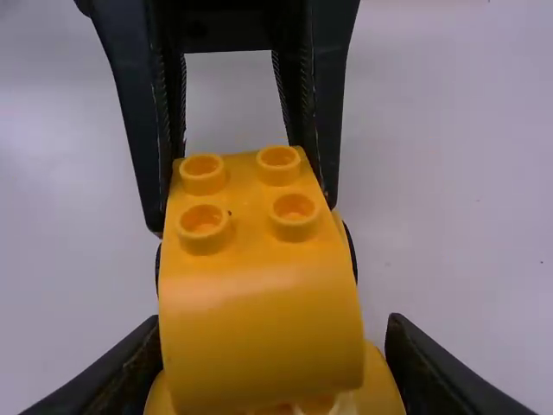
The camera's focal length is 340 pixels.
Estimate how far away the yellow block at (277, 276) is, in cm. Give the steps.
Actual size ≈ 3.4 cm
Edge pixels: (159, 290), (351, 268)
Apparent size = √((351 − 159)² + (290 − 268)²) = 193 px
Distance = focal length × actual size / apparent size = 340 × 3.4 / 193 = 6.0 cm
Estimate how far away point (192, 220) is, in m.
0.07
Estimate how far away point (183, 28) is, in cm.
11.7
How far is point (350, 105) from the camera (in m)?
0.20
